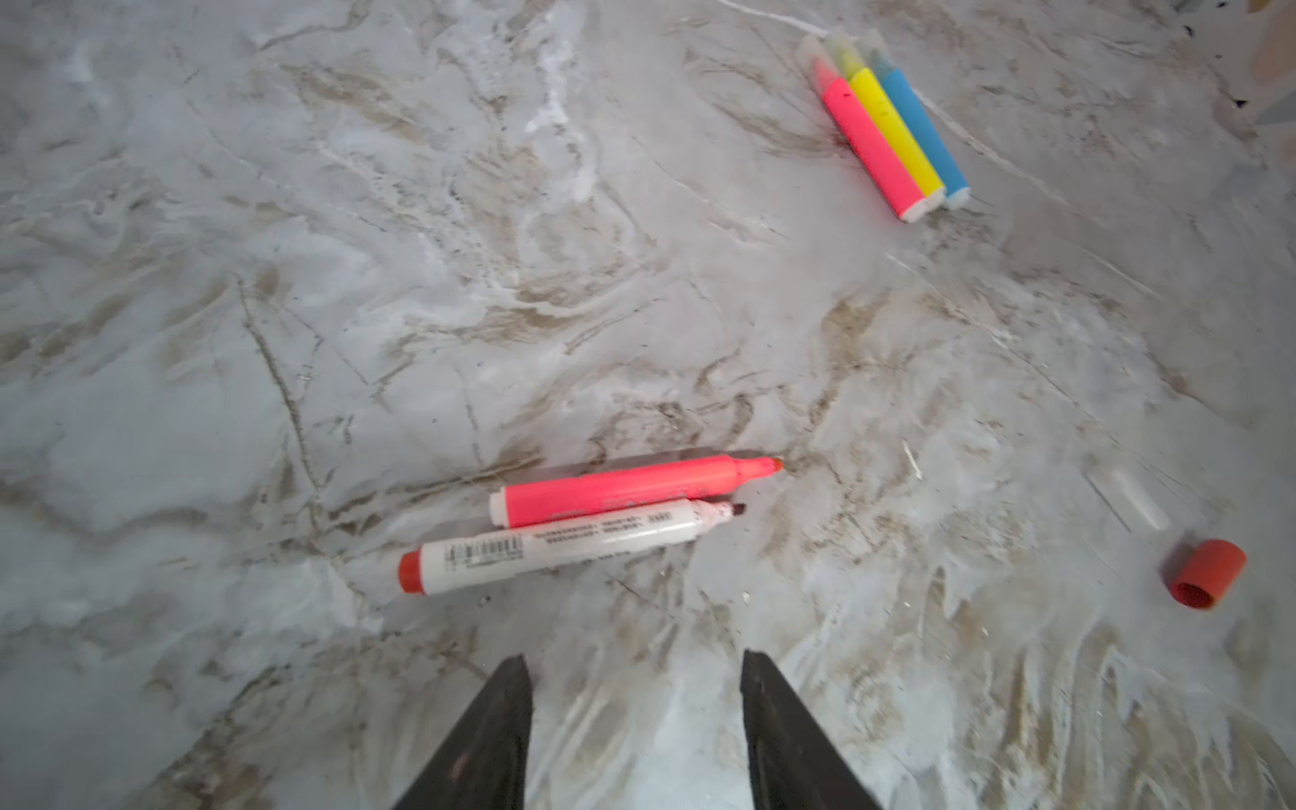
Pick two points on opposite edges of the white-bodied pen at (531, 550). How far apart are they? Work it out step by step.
True span ≈ 12.6 cm
Endpoints: (398, 573), (734, 516)
Apparent span = √((734 - 398)² + (573 - 516)²) = 341 px
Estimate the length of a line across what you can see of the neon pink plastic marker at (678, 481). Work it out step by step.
True span ≈ 12.3 cm
Endpoints: (489, 510), (782, 466)
Apparent span = √((782 - 489)² + (510 - 466)²) = 296 px
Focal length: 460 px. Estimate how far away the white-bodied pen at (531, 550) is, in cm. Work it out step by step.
Distance = focal length × true span / apparent span = 460 × 12.6 / 341 = 17.0 cm
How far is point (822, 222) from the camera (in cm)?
26.4
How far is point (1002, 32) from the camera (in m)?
0.374
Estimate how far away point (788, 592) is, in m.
0.193
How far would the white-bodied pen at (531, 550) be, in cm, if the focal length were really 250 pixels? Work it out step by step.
Distance = focal length × true span / apparent span = 250 × 12.6 / 341 = 9.2 cm
